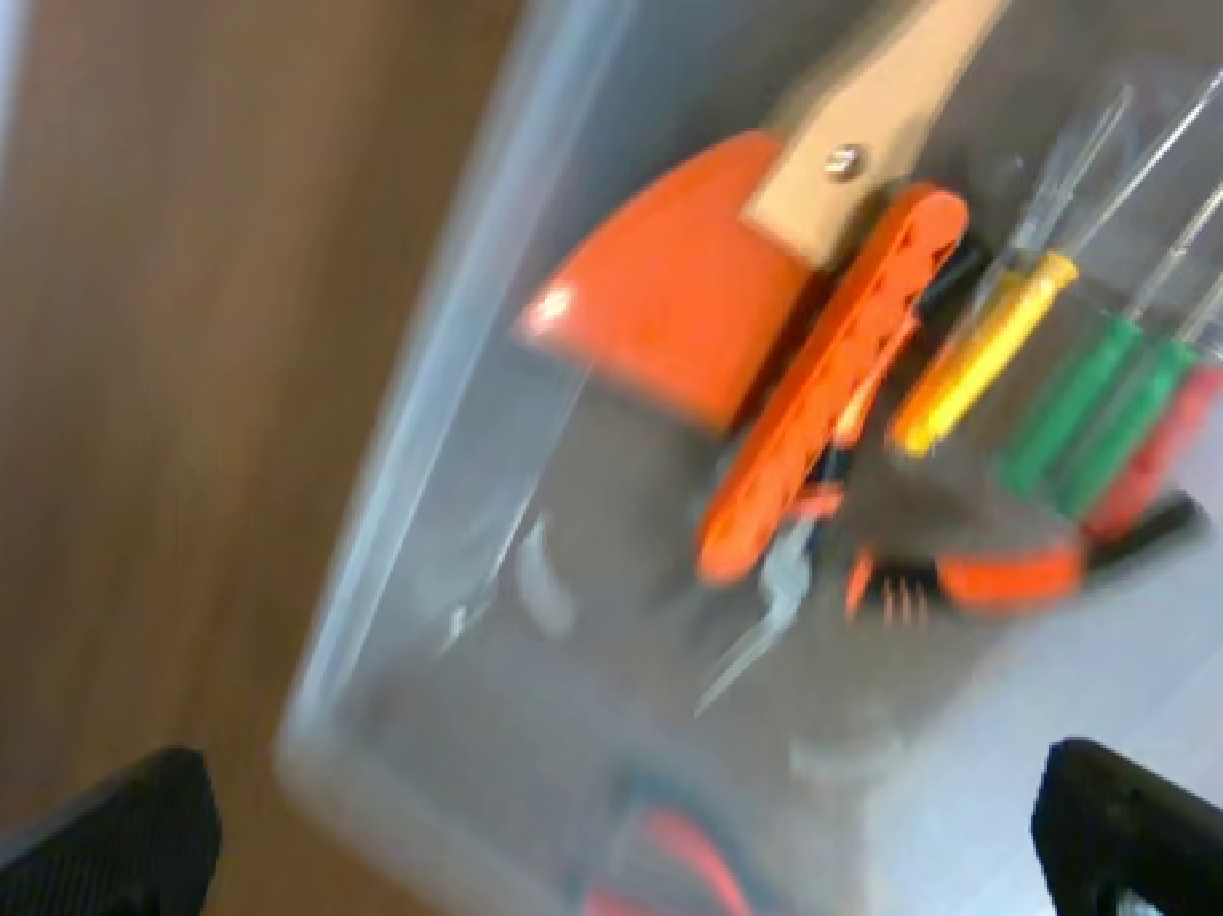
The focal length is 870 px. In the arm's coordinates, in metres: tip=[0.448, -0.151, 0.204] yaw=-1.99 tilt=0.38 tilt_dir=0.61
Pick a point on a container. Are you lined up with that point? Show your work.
Container: pixel (519, 642)
Spot straight below the gripper: (823, 448)
Error right in the image ≈ -0.117 m
Error up in the image ≈ -0.094 m
Image right, in the arm's axes = (cos(yaw), sin(yaw)) = (cos(-1.99), sin(-1.99)) = (-0.407, -0.913)
Image up, in the arm's axes = (-sin(yaw), cos(yaw)) = (0.913, -0.407)
Move = error right × image right + error up × image up = -0.117 × (-0.407, -0.913) + (-0.094) × (0.913, -0.407) = (-0.038, 0.145) m
New position = tip + move = (0.448, -0.151) + (-0.038, 0.145) = (0.410, -0.006) m
Distance to move = √((-0.038)² + 0.145²) = 0.150 m
Lined up (within 0.02 m)? 0.150 ≥ 0.02, so no
